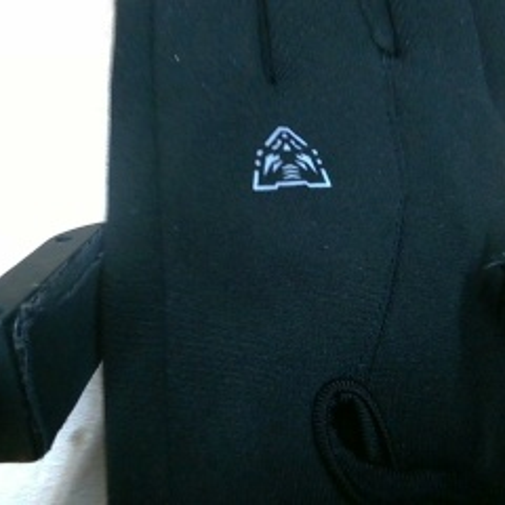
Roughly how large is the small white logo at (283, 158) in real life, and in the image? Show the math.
Actual size ~ 1.4 cm
Edge pixels: (256, 159), (319, 157)
Apparent size = sqrt((319 - 256)**2 + (159 - 157)**2) = 63 px
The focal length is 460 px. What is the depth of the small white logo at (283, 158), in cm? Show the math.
Depth = focal length * actual size / apparent size = 460 * 1.4 / 63 = 10.2 cm
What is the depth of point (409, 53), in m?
0.117
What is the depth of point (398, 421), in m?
0.087
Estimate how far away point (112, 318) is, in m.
0.087
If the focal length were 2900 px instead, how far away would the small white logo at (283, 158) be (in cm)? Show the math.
Depth = focal length * actual size / apparent size = 2900 * 1.4 / 63 = 64.4 cm
